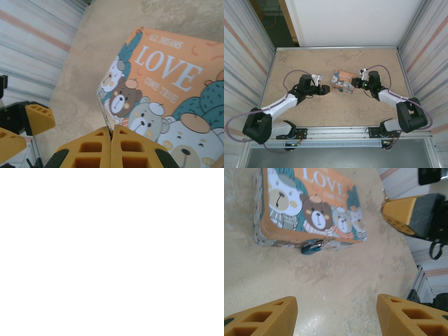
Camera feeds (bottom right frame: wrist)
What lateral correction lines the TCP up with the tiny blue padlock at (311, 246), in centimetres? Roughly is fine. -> Left: 4 centimetres.
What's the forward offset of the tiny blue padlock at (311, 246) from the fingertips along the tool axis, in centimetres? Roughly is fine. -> About 13 centimetres.
